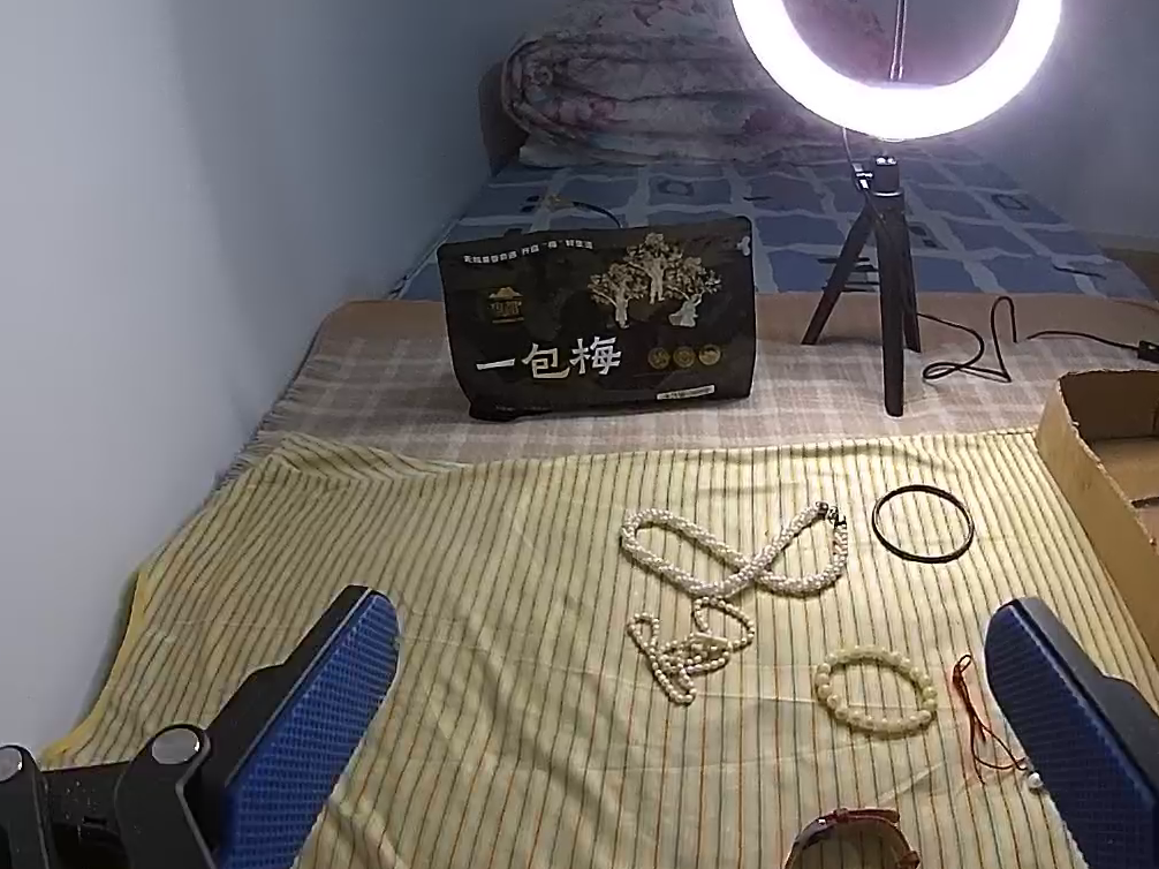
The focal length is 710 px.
[request] Would a gripper entering from the right border of the photo reach the brown-strapped wristwatch sooner than one entering from the left border?
[reply] yes
[request] Counting pixel columns from the left edge, does the brown-strapped wristwatch come after the middle column?
[reply] yes
